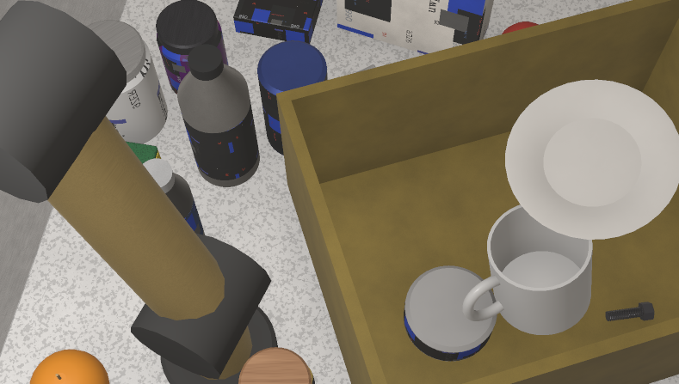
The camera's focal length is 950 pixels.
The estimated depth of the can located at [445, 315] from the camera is 87.1 centimetres.
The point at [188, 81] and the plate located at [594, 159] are 36.8 centimetres apart.
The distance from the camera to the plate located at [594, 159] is 84.0 centimetres.
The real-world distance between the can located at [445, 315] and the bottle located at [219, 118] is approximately 27.4 centimetres.
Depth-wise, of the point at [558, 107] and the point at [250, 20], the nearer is the point at [558, 107].
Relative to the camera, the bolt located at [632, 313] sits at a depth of 89.5 centimetres.
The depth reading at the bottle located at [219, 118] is 86.4 centimetres.
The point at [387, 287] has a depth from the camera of 92.2 centimetres.
